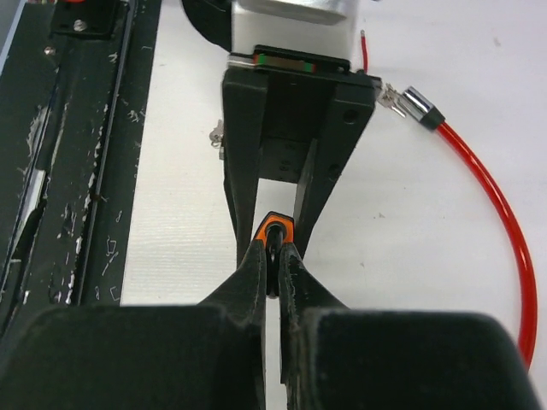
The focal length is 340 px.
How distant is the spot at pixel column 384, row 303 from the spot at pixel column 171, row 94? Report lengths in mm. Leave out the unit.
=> 337
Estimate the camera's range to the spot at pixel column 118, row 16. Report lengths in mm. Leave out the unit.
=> 432
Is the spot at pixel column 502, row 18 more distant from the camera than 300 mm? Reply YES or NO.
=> YES.
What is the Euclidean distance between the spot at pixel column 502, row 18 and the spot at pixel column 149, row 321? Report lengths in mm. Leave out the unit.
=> 688
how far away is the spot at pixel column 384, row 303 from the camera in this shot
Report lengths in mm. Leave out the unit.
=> 336
